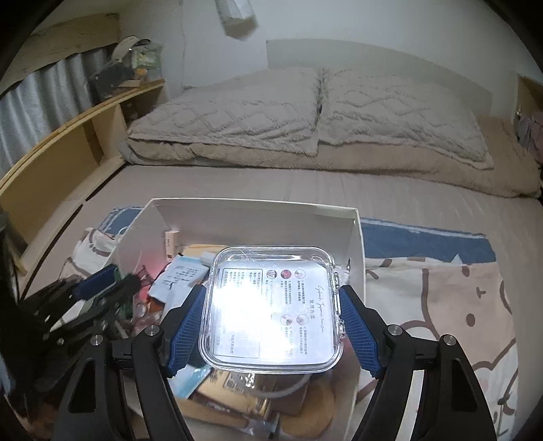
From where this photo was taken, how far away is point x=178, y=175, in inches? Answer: 23.4 inches
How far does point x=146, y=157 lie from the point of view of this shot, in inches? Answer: 25.1 inches
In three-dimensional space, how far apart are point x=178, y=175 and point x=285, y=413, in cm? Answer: 64.9 centimeters
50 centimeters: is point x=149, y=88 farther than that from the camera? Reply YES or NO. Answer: YES
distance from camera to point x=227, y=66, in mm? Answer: 706 millimeters
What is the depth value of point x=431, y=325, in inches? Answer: 8.4 inches
